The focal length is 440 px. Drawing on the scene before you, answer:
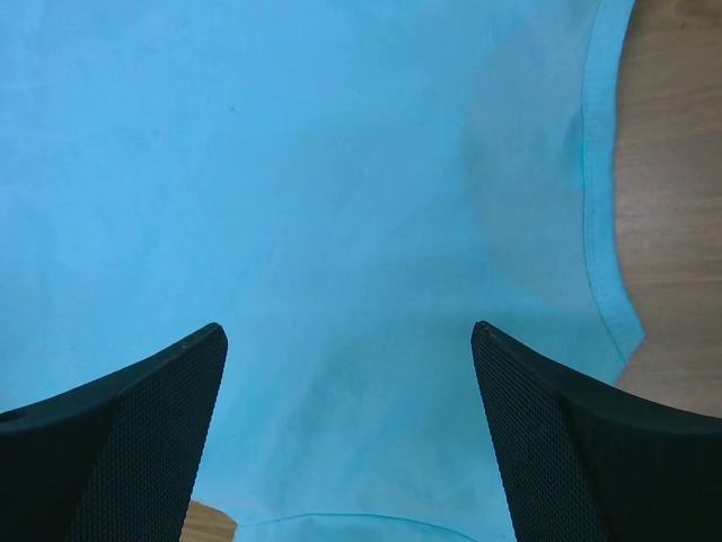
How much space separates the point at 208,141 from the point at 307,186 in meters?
0.081

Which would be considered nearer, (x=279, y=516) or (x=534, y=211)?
(x=534, y=211)

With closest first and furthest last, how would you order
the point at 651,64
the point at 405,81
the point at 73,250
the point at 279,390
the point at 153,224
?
the point at 651,64
the point at 405,81
the point at 279,390
the point at 153,224
the point at 73,250

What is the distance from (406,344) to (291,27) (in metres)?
0.203

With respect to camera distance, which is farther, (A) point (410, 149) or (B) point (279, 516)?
(B) point (279, 516)

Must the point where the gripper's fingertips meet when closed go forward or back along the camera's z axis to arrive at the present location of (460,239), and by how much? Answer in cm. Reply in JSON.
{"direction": "forward", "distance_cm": 9.1}

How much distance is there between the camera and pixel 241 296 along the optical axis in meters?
0.289

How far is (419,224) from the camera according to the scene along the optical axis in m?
0.248

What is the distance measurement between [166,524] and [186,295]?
21.9cm

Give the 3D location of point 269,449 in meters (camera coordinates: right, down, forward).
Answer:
(-0.062, 0.115, 0.287)

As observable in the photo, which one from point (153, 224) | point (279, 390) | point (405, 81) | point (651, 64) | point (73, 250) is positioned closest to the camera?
point (651, 64)

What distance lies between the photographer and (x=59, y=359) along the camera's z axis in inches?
13.83

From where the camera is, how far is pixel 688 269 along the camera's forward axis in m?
0.205

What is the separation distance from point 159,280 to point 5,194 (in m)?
0.177

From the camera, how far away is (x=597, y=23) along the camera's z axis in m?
0.212

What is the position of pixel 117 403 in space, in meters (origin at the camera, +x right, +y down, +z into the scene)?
(-0.048, 0.025, 0.085)

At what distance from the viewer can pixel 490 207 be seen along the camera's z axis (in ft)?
0.768

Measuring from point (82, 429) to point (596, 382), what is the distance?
0.098 m

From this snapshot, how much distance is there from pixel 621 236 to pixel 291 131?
192mm

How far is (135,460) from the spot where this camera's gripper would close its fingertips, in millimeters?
74

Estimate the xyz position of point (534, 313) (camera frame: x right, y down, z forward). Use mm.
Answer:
(88, 21, 229)

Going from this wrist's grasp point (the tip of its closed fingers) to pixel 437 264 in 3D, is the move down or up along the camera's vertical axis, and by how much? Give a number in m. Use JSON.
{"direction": "up", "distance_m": 0.024}

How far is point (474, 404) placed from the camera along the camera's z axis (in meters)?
0.241

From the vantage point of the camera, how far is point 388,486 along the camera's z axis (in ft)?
0.856

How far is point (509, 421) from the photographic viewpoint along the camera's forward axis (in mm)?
112

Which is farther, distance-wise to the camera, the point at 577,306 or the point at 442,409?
the point at 442,409

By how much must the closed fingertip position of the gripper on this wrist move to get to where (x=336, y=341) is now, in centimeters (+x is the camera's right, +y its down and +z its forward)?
(-1.0, 2.1, 11.9)
